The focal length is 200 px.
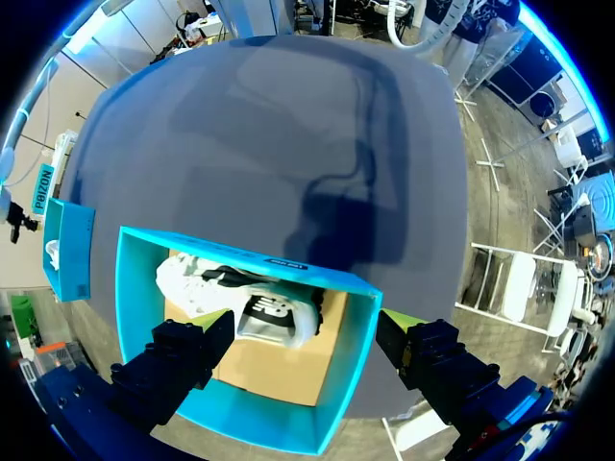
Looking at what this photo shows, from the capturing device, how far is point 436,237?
333 millimetres

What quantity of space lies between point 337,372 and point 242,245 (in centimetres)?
26.3

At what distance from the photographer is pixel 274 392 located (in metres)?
0.31

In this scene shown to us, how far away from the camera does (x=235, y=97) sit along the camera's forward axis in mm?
374

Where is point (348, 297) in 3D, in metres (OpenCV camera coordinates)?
(0.071, 0.104, 0.325)

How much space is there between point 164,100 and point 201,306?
1.928 feet

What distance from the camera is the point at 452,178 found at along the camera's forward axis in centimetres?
34.0

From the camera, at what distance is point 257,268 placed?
199 mm

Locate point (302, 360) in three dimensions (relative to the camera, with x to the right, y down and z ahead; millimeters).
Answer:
(-7, 228, 320)

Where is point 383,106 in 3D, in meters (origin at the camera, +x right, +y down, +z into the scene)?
(0.171, -0.285, 0.358)

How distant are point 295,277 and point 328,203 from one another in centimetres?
18.3

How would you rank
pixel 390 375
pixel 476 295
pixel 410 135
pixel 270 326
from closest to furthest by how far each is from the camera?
pixel 270 326
pixel 390 375
pixel 410 135
pixel 476 295

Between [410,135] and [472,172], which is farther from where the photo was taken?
[472,172]

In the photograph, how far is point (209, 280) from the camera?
0.26 metres

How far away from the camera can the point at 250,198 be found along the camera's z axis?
35.2 centimetres

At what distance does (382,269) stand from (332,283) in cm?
17.5

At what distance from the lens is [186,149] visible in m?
0.37

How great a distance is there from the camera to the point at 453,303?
12.62 inches

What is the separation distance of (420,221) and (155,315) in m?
0.55

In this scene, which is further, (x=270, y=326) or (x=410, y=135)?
(x=410, y=135)

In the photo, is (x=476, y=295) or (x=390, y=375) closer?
(x=390, y=375)

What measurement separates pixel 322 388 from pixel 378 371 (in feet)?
0.37

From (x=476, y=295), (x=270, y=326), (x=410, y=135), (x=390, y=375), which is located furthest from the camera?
(x=476, y=295)
